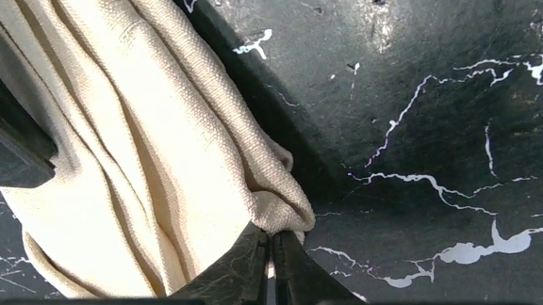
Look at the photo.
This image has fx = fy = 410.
Does the end effector have to travel left to line up with the cloth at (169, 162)?
A) No
B) Yes
Answer: B
how far till the fingertips are even with the cloth
A) 9.0 cm
B) 4.9 cm
C) 2.7 cm
D) 16.6 cm
Answer: C
